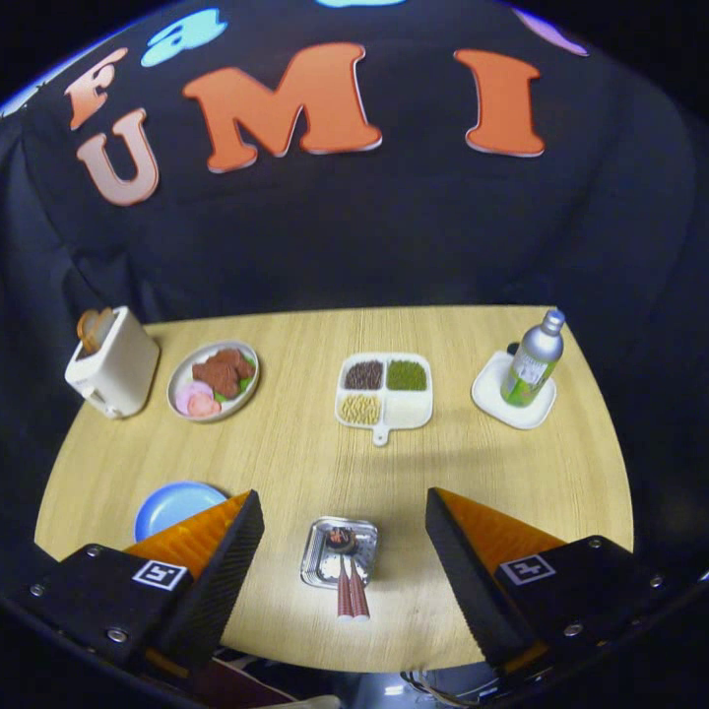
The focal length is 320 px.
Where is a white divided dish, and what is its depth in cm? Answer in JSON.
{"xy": [402, 405], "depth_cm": 47.4}
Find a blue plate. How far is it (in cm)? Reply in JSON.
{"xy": [183, 498], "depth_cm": 41.8}
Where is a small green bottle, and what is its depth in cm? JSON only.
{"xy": [538, 355], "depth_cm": 34.1}
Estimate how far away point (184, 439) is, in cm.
51.0
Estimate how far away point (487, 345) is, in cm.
54.1
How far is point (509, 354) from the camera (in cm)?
50.1
